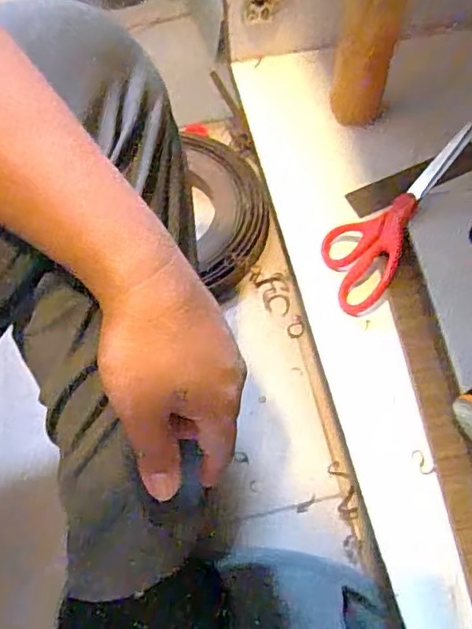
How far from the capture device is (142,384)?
11.96 inches

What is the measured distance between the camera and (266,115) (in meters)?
0.595

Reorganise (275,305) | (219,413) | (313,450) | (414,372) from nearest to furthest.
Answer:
1. (219,413)
2. (414,372)
3. (313,450)
4. (275,305)

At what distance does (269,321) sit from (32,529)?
31.3 cm

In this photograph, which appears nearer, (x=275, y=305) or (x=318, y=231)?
(x=318, y=231)

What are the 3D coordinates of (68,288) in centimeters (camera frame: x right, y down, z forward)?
(-10.1, -1.6, 36.6)

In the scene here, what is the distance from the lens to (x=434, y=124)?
54.5 centimetres

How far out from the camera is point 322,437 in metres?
0.573

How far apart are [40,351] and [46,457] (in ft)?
0.812

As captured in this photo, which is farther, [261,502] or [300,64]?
[300,64]

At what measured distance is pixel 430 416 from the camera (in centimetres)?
41.5

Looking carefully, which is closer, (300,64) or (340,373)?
(340,373)

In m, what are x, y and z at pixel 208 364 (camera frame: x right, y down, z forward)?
(-0.014, 0.027, 0.316)

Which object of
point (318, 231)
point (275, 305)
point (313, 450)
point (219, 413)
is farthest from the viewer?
point (275, 305)

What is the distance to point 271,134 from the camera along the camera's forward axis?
58.9 centimetres

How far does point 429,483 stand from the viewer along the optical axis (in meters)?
0.407

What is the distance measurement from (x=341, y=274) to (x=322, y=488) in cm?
20.8

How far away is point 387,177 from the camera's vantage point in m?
0.520

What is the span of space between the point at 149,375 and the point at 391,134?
377mm

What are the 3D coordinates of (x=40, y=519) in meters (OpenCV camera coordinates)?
(-0.191, 0.201, 0.594)

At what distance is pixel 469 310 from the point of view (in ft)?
1.420

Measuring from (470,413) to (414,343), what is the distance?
0.081 m

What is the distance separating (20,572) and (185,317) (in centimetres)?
41.1
